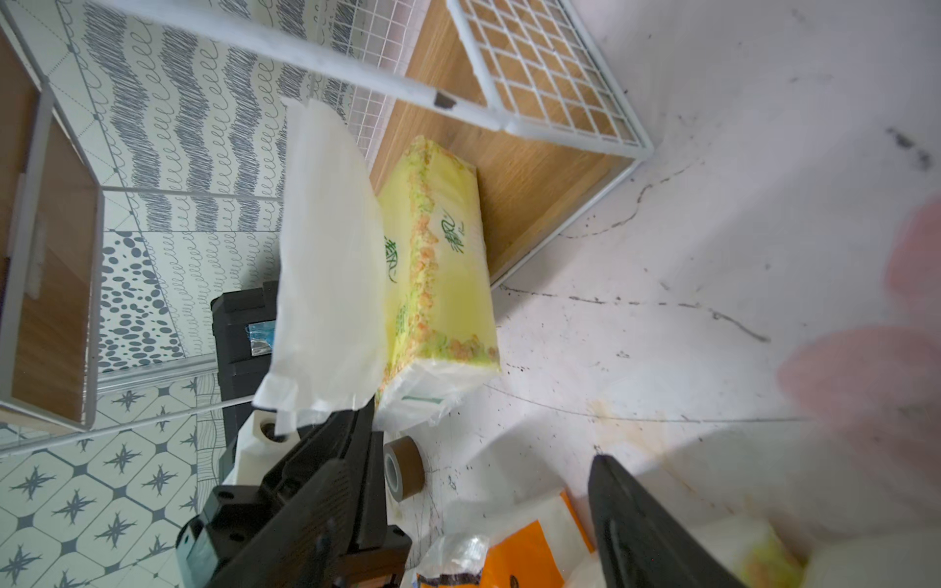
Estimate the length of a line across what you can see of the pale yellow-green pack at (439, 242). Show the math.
True size: about 13.9 cm
Endpoints: (437, 417), (441, 147)
Size in the image = sqrt((441 - 437)^2 + (417 - 147)^2) = 270 px
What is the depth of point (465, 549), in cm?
17.2
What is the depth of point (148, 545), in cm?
59.2
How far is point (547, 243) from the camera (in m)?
0.183
